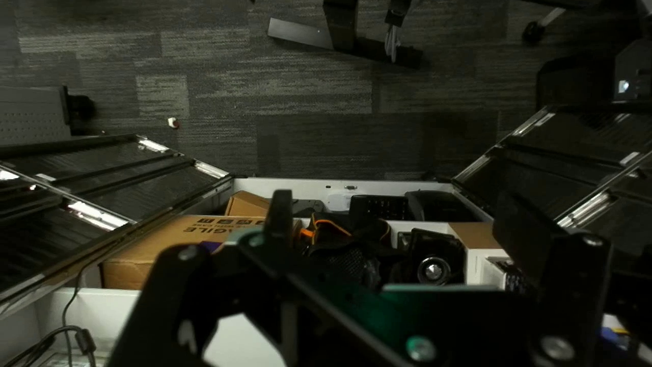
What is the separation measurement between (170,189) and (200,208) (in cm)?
11.7

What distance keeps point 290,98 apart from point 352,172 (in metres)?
0.428

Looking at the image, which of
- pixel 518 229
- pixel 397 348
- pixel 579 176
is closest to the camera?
pixel 397 348

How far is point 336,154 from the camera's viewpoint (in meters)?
1.663

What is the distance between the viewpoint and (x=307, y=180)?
159.4 centimetres

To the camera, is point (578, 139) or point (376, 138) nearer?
point (578, 139)

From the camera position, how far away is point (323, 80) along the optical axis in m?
1.627

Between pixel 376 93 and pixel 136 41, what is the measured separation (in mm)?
1102

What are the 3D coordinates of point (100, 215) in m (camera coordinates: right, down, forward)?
(-0.505, 0.070, 0.832)

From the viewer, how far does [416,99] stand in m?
1.597

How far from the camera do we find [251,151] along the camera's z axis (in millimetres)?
1703

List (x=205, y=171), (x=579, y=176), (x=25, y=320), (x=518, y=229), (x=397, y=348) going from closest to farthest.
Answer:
(x=397, y=348), (x=518, y=229), (x=25, y=320), (x=579, y=176), (x=205, y=171)

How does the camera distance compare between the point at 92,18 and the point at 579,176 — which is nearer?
the point at 579,176

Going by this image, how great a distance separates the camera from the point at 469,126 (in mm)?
1584

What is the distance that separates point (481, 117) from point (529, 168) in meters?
0.449

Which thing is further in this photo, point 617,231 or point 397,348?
point 617,231

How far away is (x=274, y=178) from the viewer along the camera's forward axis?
1664 millimetres

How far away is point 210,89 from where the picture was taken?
168.2 centimetres

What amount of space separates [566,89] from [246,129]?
1.293 meters

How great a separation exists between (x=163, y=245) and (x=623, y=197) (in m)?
1.008

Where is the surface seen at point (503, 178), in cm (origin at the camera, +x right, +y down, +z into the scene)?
(59.2, -2.2, 125.8)

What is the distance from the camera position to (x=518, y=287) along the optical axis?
72.5 cm

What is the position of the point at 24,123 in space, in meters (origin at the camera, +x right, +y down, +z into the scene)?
(-1.212, -0.246, 1.498)
